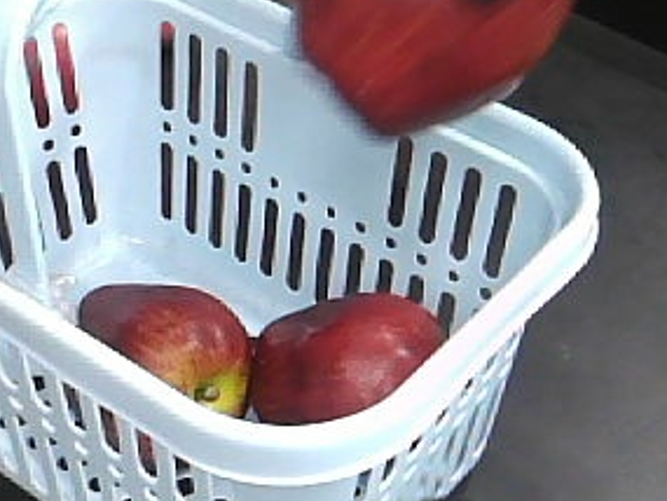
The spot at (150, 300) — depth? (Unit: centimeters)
48.6 centimeters
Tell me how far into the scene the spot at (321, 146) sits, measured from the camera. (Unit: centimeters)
51.0 centimeters
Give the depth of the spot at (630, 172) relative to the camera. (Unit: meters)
0.684 meters
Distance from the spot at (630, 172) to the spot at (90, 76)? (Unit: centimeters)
32.2 centimeters
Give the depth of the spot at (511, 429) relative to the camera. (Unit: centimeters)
52.1 centimeters
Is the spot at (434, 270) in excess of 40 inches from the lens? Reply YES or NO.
NO
